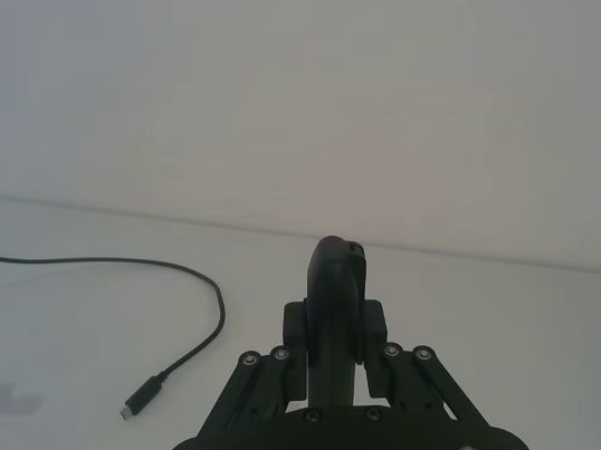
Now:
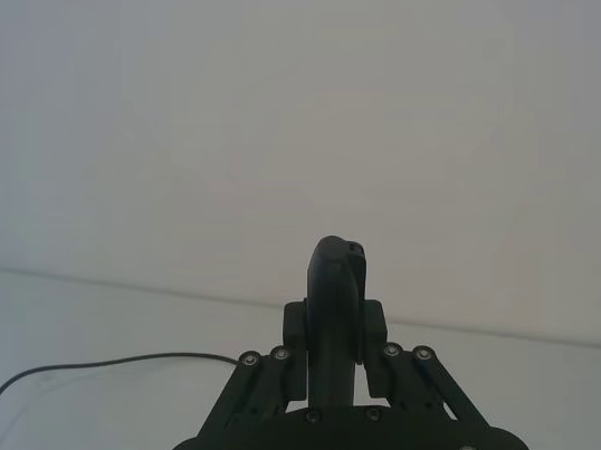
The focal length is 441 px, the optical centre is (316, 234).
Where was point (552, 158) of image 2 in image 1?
[493, 74]
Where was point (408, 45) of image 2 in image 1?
out of view
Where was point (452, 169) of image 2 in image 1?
[402, 82]
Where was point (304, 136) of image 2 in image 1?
[260, 42]
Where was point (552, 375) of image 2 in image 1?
[480, 279]
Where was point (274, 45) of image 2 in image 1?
out of view
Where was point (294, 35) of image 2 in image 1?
out of view
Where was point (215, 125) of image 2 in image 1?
[169, 26]
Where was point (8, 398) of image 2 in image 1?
out of view
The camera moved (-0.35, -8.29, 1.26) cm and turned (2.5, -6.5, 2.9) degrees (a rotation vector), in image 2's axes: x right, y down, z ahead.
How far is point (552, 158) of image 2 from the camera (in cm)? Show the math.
Same point in image 1: (493, 74)
Lens distortion: small
With the camera's turn undone = (493, 74) rotated by (-2.5, 6.5, -2.9) degrees = (542, 77)
Disparity in y = 77 - 158 = -81 px
Pixels from centre = 77 - 234 = -157 px
Depth = (focal length × move down - pixels from centre × move ahead) / disparity = (441 × (-8.29) - (-157) × 1.26) / (-81) = (-3655.89 - (-197.82)) / (-81) = -3458.07 / (-81) = 42.7 cm
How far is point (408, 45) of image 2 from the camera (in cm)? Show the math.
Same point in image 1: out of view, so can't triangulate
Depth ≈ 42.4 cm
